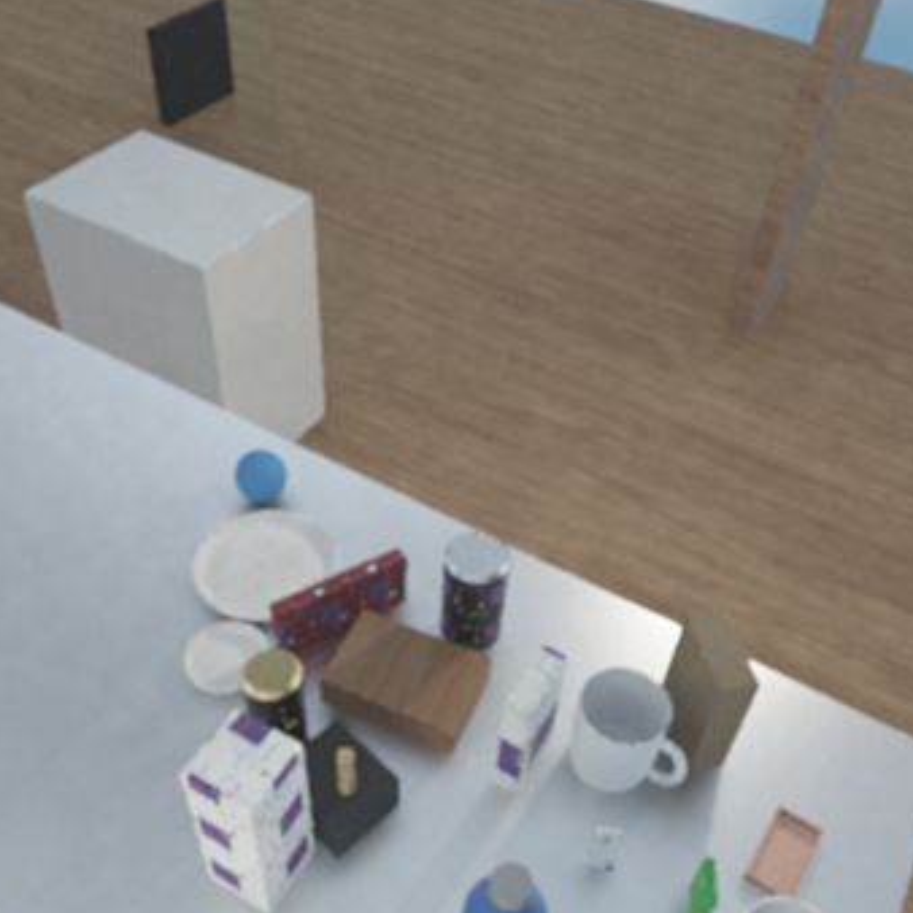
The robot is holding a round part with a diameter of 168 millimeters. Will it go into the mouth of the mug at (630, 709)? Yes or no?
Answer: no
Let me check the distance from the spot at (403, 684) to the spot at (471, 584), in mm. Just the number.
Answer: 118
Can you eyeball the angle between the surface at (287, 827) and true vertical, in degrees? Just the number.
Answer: 0
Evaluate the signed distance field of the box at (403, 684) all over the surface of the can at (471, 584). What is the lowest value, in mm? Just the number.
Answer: 18
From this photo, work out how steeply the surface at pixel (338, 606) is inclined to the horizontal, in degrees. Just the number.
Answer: 89
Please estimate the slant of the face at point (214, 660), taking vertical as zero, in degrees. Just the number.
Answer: 90
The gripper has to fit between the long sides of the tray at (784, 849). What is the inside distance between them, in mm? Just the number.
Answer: 41
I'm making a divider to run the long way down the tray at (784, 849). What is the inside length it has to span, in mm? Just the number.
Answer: 76
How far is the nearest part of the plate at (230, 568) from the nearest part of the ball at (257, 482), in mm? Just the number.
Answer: 14
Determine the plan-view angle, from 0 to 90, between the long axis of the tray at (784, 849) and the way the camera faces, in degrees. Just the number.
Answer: 31
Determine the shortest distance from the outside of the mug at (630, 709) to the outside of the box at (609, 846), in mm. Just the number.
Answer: 65
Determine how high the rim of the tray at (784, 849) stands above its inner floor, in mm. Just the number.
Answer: 9
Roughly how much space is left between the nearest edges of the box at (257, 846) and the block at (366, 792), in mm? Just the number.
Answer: 9
